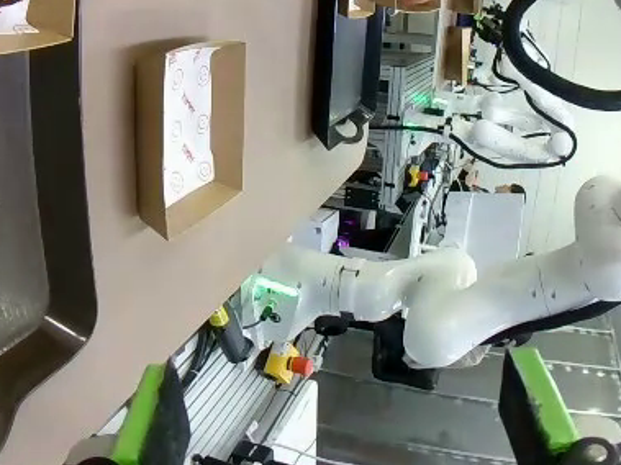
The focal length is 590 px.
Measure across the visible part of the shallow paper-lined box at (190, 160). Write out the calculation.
True size: about 15.2 cm
Opposite edges: (190, 45), (190, 226)
Size in the image = 226 - 45 = 181 px
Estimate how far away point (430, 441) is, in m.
3.911
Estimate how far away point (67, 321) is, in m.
0.349
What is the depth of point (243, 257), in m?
0.662
